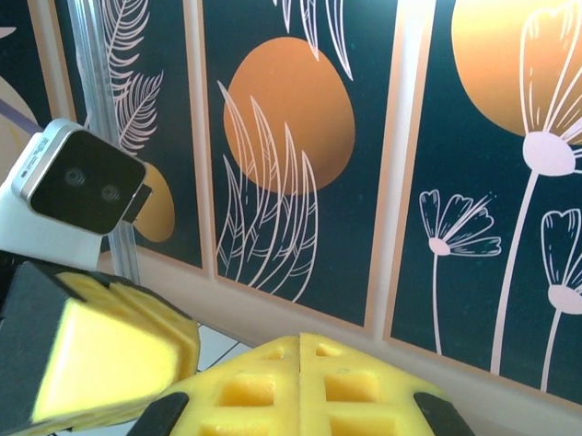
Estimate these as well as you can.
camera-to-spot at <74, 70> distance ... 27.4 inches
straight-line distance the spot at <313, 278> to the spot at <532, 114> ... 14.7 inches
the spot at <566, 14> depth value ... 13.7 inches
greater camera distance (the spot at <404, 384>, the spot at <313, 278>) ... The spot at <313, 278>
